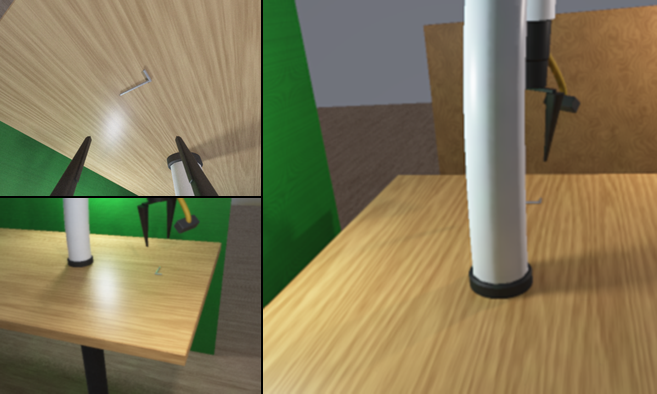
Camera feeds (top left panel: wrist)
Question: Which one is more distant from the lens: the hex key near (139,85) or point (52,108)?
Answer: point (52,108)

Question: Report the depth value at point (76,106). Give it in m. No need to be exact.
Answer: 0.23 m

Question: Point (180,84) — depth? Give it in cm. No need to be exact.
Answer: 18 cm

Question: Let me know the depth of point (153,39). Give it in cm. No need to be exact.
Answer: 15 cm

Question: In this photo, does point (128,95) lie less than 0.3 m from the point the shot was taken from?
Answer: yes

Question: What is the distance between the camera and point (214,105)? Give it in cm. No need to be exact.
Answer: 21 cm

